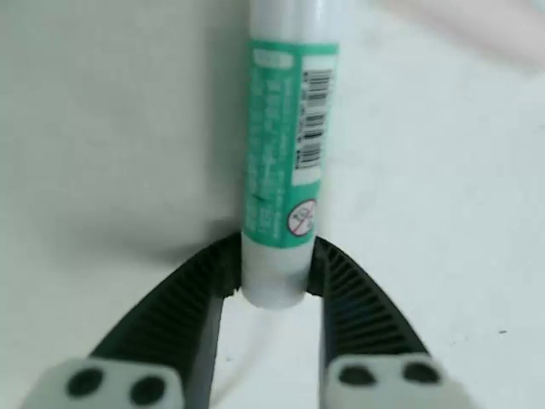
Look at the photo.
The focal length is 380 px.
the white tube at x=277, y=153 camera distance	4.0 inches
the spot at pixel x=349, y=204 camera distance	5.4 inches
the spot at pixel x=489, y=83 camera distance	5.0 inches
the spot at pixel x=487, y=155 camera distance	5.5 inches
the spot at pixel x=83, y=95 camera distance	4.3 inches
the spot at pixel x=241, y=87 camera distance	4.6 inches
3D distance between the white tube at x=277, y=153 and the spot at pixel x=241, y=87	1.2 inches
